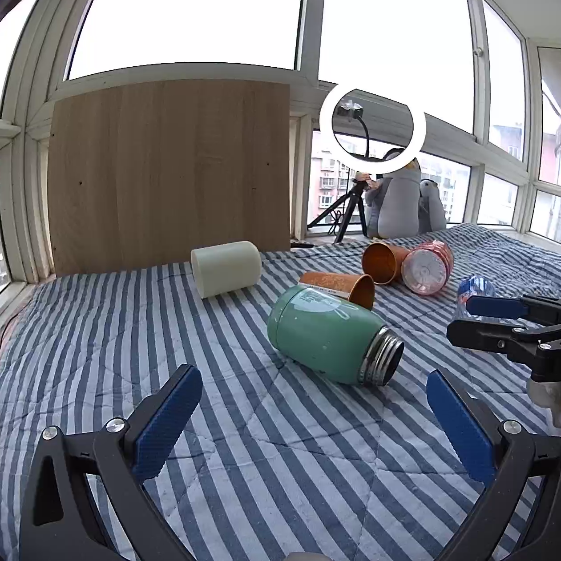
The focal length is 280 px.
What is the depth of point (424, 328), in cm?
35.5
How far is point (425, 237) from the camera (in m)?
0.78
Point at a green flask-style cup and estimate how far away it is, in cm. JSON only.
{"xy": [329, 334], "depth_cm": 23.9}
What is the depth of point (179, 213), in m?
0.50
